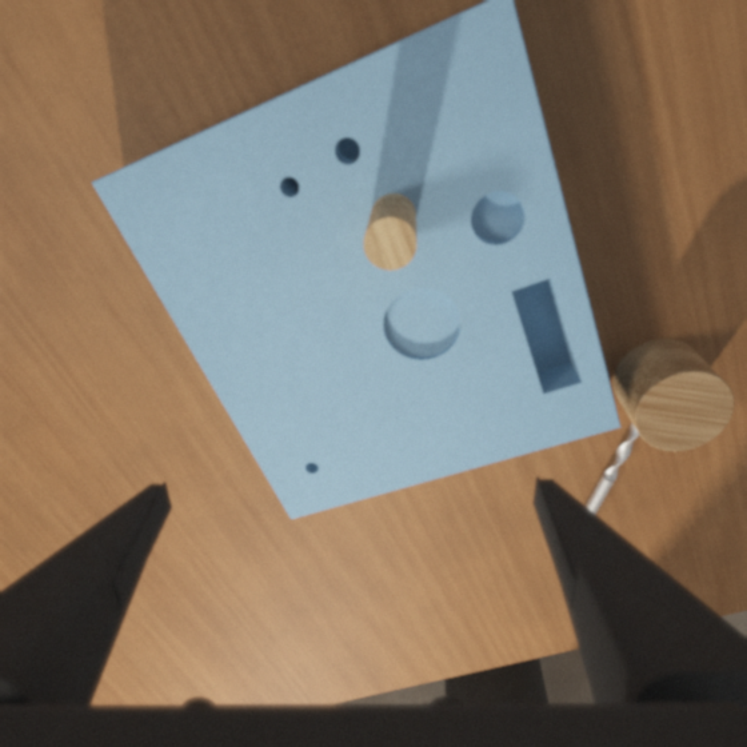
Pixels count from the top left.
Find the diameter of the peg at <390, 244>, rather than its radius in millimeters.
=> 19mm
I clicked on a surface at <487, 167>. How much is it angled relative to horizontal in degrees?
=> 0 degrees
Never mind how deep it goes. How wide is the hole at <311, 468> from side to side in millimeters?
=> 7mm
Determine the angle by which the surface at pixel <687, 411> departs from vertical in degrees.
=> 90 degrees
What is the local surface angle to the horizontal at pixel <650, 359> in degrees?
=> 90 degrees
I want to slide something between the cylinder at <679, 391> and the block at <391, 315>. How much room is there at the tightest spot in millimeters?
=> 6mm
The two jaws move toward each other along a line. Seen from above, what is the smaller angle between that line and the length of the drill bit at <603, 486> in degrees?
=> 74 degrees
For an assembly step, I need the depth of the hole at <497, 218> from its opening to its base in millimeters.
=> 6mm
